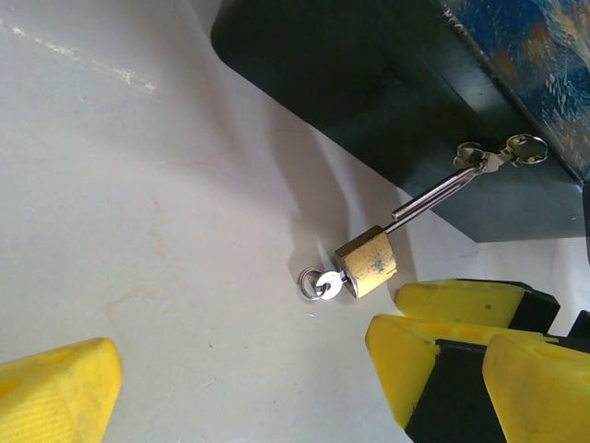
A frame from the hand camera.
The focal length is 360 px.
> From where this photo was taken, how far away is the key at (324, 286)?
Its depth is about 18.0cm.
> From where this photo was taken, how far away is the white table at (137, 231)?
Its depth is about 13.1cm.
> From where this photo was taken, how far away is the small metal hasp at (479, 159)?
Its depth is about 16.5cm.
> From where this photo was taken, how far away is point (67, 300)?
Its depth is about 11.6cm.
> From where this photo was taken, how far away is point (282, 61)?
Its depth is about 15.0cm.
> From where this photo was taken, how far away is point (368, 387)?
Its depth is about 19.2cm.
